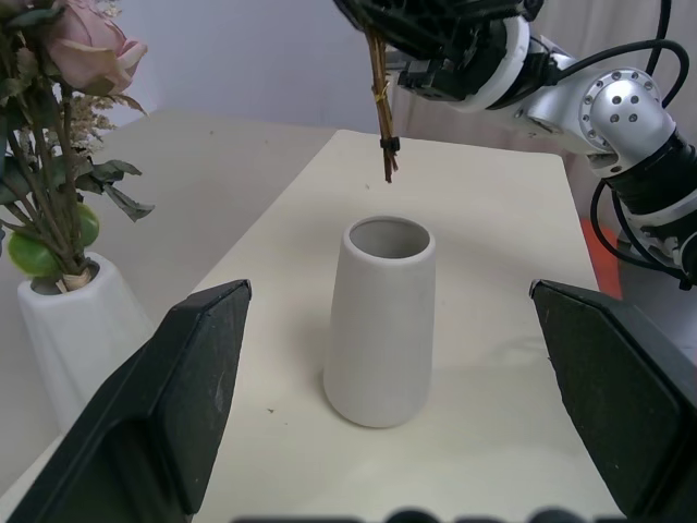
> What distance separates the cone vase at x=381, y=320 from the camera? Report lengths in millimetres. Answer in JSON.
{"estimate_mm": 252}
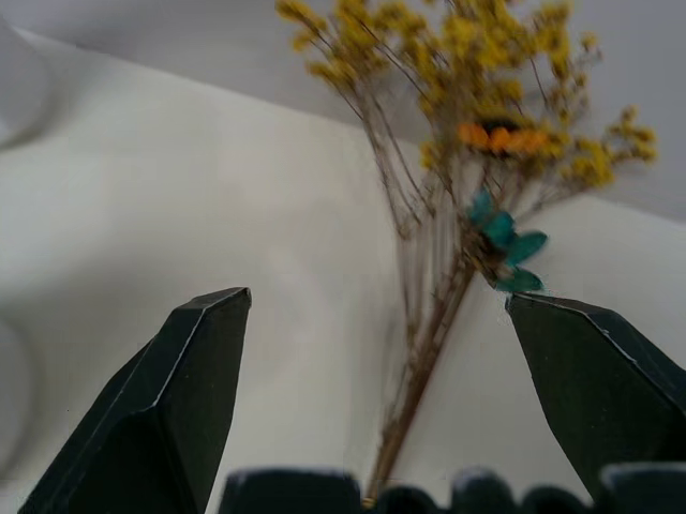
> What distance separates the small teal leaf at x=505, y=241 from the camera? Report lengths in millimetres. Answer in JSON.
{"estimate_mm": 194}
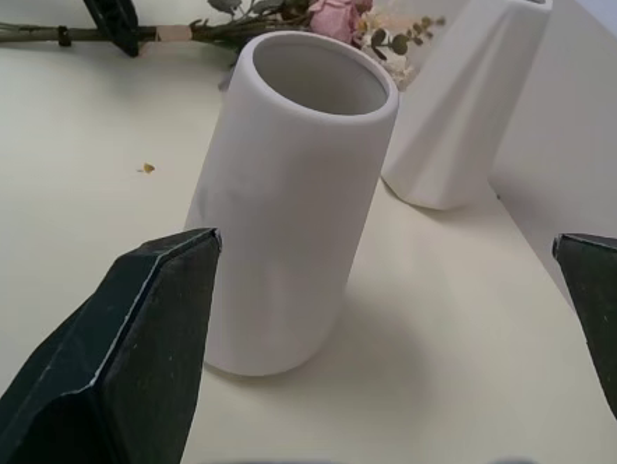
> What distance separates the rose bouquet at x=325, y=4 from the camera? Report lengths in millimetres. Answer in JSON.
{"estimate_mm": 395}
